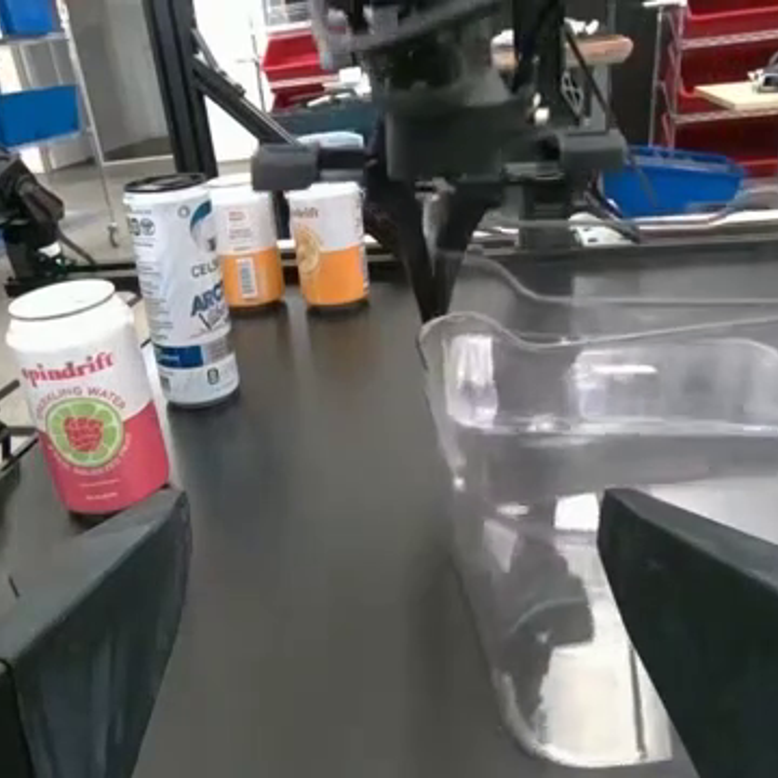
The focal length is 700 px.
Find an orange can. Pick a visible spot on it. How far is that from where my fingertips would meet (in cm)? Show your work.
Where the fingertips would meet: pixel (398, 514), depth ≈ 10.9 cm
Orange can: pixel (325, 206), depth ≈ 61.6 cm
Ahead = object depth - fingertip depth = 61.6 - 10.9 = 50.7 cm
Right of the fingertips ≈ -1.5 cm
Down from the fingertips ≈ -18.4 cm
Straight-line distance = √(ahead² + right² + down²) = √(50.7² + (-1.5)² + (-18.4)²) = 54.0 cm
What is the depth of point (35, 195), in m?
0.82
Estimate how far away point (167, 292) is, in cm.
46.4
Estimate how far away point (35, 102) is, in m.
3.57
